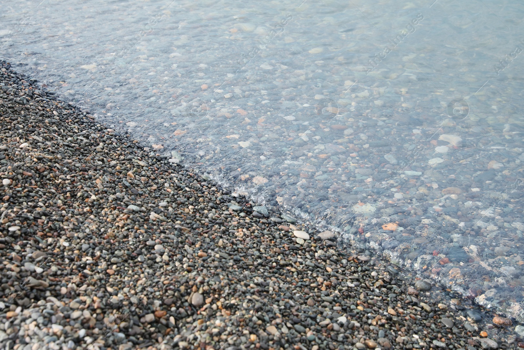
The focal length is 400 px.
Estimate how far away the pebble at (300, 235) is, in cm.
358.6
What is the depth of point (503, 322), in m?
3.061
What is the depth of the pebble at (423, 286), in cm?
328.9
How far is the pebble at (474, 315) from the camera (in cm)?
307.2
